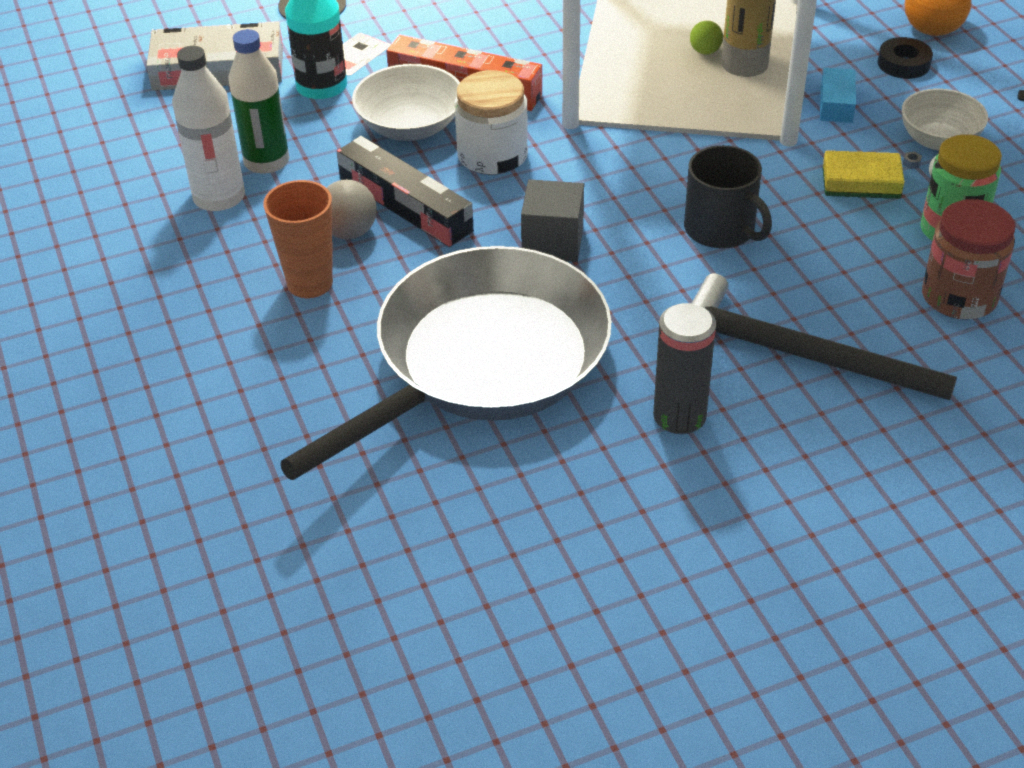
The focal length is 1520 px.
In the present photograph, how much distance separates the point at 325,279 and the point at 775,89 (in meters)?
0.643

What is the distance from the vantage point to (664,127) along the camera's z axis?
6.072 ft

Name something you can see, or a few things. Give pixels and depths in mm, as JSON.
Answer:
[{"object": "jar", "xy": [969, 259], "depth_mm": 1546}, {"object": "cup", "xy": [303, 236], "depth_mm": 1581}]

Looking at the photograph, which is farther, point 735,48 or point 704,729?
point 735,48

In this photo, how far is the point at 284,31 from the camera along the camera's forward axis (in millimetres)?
2030

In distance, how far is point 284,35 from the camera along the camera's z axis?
6.636 ft

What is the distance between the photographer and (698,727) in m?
1.268

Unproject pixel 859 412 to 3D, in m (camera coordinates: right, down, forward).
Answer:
(0.348, 0.029, 1.518)

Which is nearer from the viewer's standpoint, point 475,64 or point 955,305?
point 955,305

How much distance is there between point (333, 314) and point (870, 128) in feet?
2.318

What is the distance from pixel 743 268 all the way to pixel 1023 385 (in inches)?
12.71

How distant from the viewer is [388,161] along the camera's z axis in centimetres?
175.4

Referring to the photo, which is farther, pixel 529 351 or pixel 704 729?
pixel 529 351

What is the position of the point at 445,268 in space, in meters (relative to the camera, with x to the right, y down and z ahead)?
(-0.072, -0.124, 1.632)

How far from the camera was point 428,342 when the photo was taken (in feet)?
5.234

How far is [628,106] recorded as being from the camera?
188.1 centimetres

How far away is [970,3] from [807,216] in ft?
1.471

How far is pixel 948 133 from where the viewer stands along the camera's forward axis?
1834 millimetres
